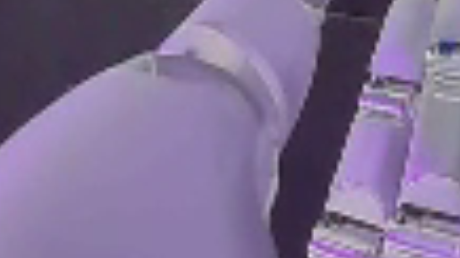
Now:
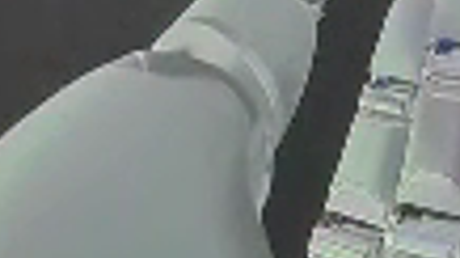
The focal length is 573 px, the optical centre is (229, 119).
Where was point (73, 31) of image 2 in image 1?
[66, 63]
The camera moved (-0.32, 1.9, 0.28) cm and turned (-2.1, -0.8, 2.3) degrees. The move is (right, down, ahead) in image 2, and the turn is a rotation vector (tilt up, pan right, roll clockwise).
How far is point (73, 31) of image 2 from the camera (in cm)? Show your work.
In image 1: (66, 63)
Lens distortion: too large to triangulate
Depth by eye: about 94.8 cm
